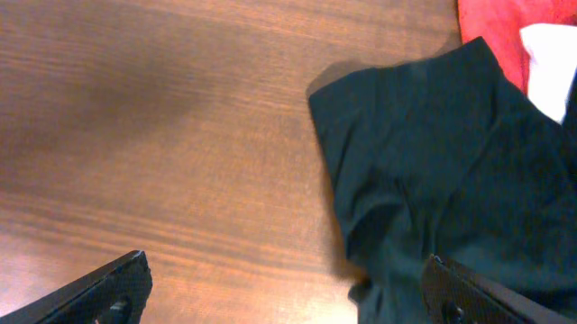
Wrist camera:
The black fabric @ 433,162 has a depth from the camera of 31.8 cm.
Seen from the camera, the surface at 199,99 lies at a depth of 32.4 cm.
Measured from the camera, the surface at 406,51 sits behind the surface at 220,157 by 5.5 cm.
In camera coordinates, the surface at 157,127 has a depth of 31.2 cm.
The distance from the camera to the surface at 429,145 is 32.3 cm.
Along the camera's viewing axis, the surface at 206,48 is 34.0 cm out.
